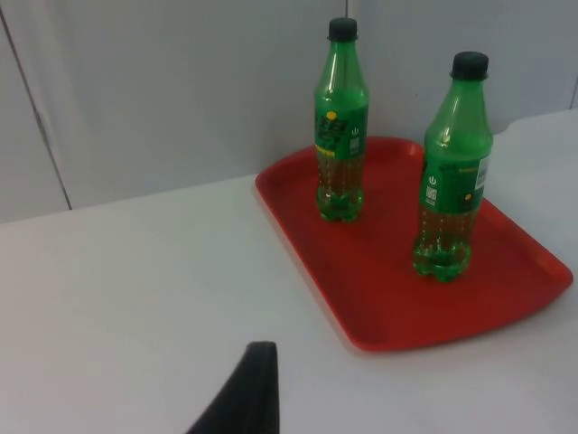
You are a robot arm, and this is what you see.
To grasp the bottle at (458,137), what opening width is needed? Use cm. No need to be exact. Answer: 6
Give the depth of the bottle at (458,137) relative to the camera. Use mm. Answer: 496
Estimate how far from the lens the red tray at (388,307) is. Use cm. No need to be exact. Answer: 57
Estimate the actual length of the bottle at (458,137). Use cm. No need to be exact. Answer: 23
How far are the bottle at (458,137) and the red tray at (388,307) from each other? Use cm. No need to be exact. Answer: 18
